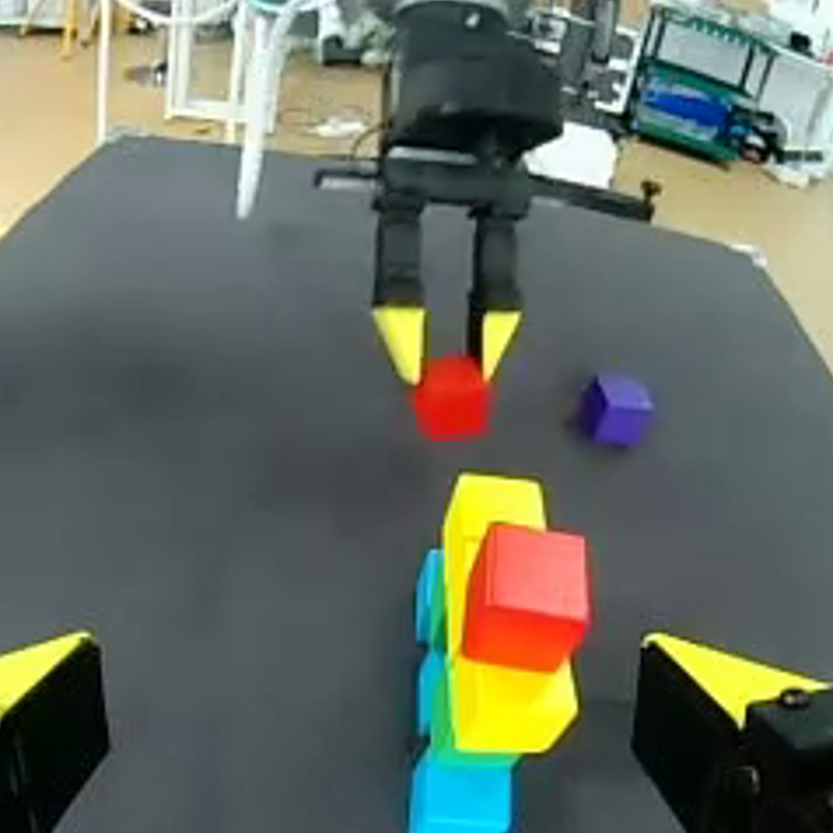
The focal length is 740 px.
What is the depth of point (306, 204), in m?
0.608
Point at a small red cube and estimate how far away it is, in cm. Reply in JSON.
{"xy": [526, 589], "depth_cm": 19.2}
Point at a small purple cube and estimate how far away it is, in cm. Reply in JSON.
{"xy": [621, 404], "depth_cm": 41.9}
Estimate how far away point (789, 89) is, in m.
3.630
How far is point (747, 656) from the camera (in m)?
0.317
